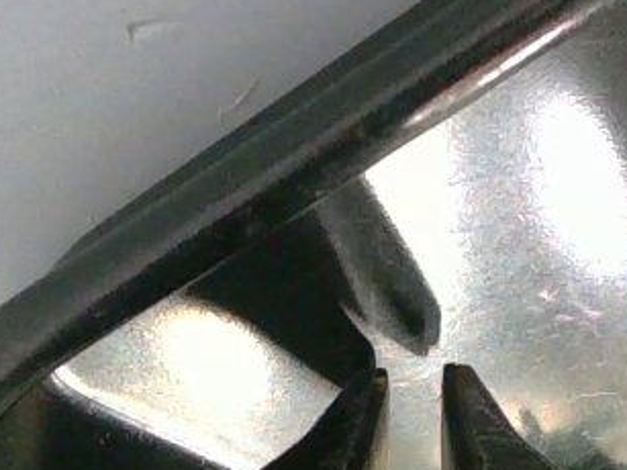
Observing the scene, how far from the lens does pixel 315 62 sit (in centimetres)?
9.6

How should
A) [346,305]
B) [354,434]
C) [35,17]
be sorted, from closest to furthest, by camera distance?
[35,17] < [354,434] < [346,305]

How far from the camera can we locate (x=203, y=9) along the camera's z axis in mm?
87

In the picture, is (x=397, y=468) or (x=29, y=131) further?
(x=397, y=468)

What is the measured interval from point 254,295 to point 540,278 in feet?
0.171

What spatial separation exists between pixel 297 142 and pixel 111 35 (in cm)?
2.2

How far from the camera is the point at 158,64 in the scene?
3.53 inches

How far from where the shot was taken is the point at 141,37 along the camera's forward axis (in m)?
0.087

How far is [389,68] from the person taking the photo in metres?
0.081

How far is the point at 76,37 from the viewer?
0.085 meters

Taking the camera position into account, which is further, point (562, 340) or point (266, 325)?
point (562, 340)

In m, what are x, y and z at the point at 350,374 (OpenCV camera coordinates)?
(0.006, 0.023, 0.142)

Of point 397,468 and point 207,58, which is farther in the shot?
point 397,468

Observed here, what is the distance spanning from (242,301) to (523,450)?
1.64 inches

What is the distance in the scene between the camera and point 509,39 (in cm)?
8.0

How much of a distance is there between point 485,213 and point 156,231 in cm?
6.0

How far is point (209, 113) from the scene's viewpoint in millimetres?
96

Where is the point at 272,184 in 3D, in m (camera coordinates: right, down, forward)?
(-0.003, -0.004, 0.077)

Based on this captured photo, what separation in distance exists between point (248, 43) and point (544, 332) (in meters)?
0.090

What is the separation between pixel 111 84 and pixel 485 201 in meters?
0.055

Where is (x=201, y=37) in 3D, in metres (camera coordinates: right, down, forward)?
(-0.011, -0.019, 0.089)

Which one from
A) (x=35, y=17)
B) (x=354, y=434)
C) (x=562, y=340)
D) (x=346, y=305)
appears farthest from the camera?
(x=562, y=340)

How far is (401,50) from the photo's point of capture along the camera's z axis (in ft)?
0.272
